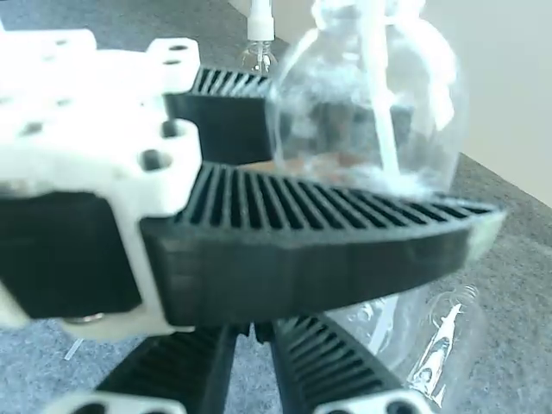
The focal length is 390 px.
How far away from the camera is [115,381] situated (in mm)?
79

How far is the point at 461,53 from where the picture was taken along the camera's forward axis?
426mm

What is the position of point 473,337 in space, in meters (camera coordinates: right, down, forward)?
(0.140, 0.097, 0.292)

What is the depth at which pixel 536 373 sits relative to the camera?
0.919 feet

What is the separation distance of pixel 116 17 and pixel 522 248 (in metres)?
0.618

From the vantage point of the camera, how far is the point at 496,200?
0.426 m

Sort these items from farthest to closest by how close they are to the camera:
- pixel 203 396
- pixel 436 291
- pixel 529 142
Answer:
1. pixel 529 142
2. pixel 436 291
3. pixel 203 396

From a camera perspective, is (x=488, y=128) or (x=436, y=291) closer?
(x=436, y=291)

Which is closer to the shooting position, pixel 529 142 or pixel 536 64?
pixel 536 64

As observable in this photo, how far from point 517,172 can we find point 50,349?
46.7cm

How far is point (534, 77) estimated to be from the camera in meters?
0.384

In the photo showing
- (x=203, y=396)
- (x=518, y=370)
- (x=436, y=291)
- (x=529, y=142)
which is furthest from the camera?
(x=529, y=142)

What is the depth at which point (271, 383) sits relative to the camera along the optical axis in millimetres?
238

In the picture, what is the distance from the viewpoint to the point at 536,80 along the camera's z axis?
0.384 metres

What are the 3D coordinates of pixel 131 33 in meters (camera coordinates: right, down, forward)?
(-0.220, -0.248, 0.556)

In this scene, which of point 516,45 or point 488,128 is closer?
point 516,45

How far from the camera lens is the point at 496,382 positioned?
0.268 m

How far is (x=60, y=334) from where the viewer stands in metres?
0.233

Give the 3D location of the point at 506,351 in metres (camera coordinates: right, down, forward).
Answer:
(0.163, 0.107, 0.289)

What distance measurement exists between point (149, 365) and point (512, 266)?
14.19 inches

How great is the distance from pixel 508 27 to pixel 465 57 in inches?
2.00

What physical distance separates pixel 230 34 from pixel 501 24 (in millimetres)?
398
